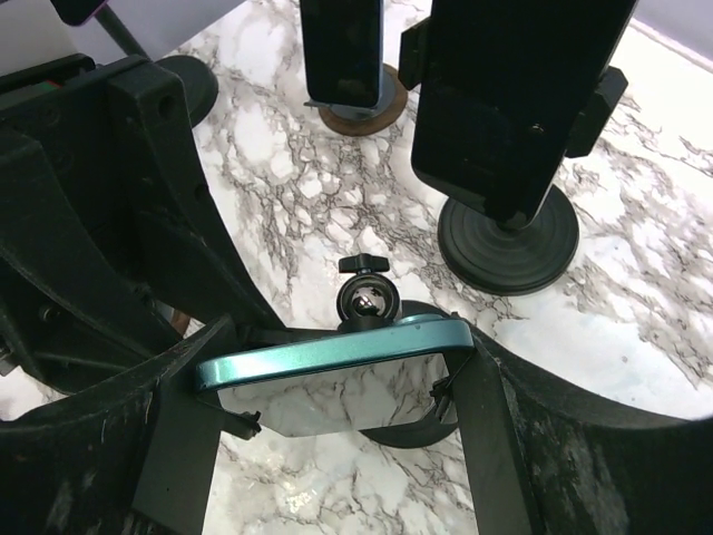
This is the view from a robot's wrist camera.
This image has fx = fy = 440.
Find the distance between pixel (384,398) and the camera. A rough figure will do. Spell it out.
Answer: One hundred thirty-eight millimetres.
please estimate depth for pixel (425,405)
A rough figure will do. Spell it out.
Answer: One hundred fifty-three millimetres.
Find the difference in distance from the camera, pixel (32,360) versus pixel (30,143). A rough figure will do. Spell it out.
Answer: Forty-one millimetres.
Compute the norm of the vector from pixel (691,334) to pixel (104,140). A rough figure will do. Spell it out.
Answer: Three hundred seventy-eight millimetres.
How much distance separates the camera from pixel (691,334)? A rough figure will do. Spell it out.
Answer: Three hundred fourteen millimetres.
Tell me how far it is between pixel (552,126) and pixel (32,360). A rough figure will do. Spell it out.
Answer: Two hundred five millimetres.
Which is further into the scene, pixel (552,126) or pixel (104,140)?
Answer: Pixel (552,126).
